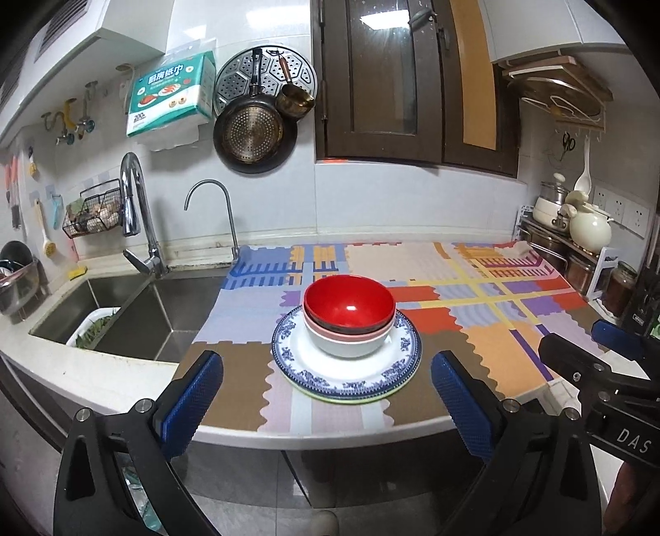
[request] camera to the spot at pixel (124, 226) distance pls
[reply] approx. 14.7 in
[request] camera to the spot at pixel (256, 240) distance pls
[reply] approx. 27.6 in
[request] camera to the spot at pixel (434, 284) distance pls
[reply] approx. 20.7 in
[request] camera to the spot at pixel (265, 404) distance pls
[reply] approx. 11.1 in
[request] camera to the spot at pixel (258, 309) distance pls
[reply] approx. 18.3 in
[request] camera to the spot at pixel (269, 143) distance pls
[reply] approx. 21.3 in
